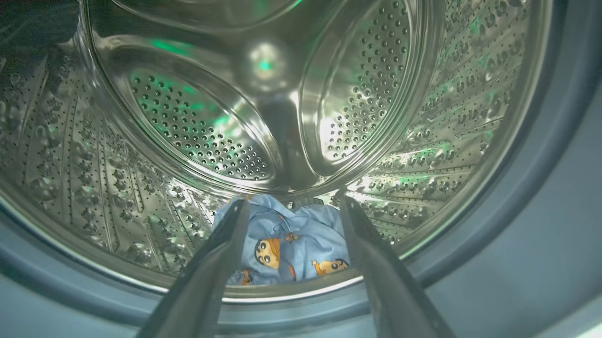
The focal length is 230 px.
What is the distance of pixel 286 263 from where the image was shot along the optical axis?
0.884 ft

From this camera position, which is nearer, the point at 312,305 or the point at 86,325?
the point at 86,325

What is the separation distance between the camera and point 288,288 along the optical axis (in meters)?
0.204

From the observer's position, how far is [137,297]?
0.162m

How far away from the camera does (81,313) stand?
0.433 ft

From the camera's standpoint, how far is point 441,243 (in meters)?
0.152

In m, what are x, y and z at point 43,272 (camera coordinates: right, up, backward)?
(-0.149, -0.064, -0.127)

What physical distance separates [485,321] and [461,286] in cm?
2.0

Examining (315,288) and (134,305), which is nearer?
(134,305)

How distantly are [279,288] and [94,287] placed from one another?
13.4cm

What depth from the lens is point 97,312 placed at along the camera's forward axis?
0.139 m

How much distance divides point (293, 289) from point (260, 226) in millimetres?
99

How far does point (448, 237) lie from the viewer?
0.488 ft

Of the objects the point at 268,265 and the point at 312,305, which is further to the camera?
the point at 268,265

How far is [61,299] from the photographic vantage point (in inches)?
5.04

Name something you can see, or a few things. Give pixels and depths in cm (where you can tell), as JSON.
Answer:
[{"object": "separate garment", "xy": [287, 246], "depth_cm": 28.8}, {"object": "perforated steel drum", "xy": [197, 131]}, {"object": "grey gasket", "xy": [546, 179]}]

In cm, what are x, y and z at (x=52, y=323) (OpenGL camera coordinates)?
(-13.4, -8.7, -11.7)

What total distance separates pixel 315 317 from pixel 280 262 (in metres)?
0.101
